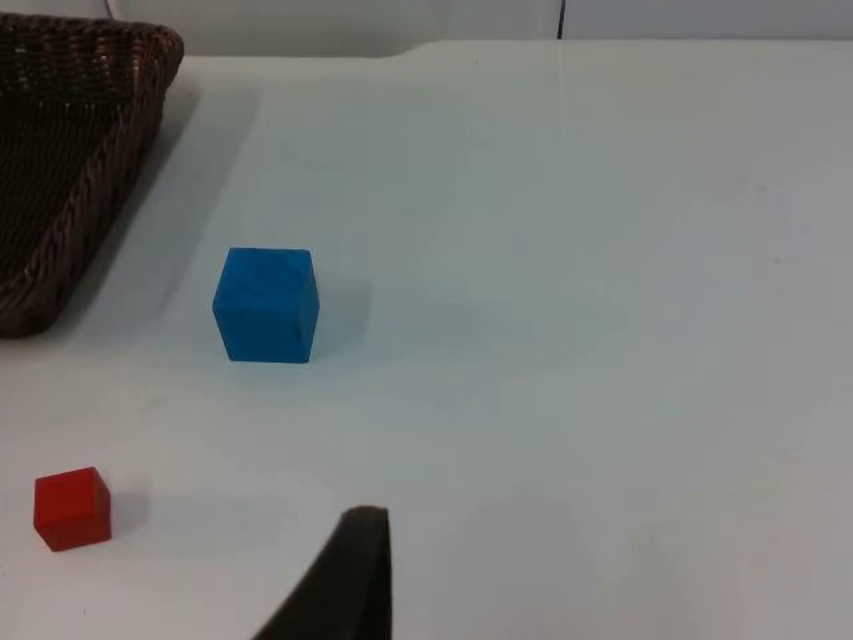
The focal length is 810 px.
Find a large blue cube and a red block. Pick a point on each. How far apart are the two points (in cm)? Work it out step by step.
Large blue cube: at (268, 304), depth ≈ 46.4 cm
Red block: at (73, 507), depth ≈ 40.5 cm
Difference across the image ≈ 13.3 cm
Depth difference = 46.4 − 40.5 = 5.9 cm
Total distance = √(difference across the image² + depth difference²) = √(13.3² + 5.9²) = 14.5 cm
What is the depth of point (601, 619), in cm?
39.4
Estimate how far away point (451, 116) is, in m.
0.663
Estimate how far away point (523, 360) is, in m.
0.498
